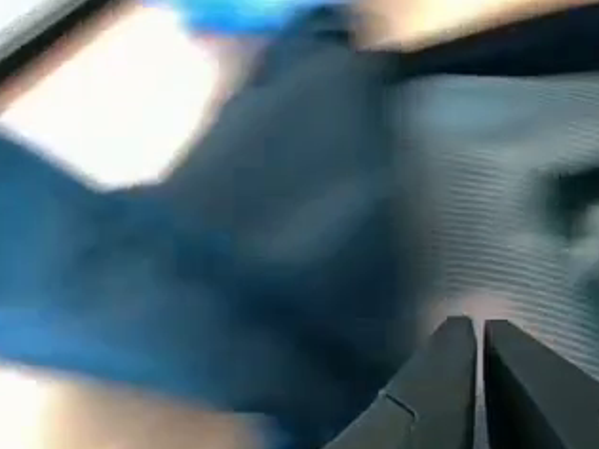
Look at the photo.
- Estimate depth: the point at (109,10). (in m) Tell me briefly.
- Looks like 0.537 m.
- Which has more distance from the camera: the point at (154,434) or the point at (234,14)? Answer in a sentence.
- I'd go with the point at (234,14).
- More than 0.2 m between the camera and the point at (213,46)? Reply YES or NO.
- YES.
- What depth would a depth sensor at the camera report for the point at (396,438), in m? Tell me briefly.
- Looks like 0.062 m.
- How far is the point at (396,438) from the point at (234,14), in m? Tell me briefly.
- Just about 0.441 m.
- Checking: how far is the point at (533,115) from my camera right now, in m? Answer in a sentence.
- The camera is 0.272 m from the point at (533,115).
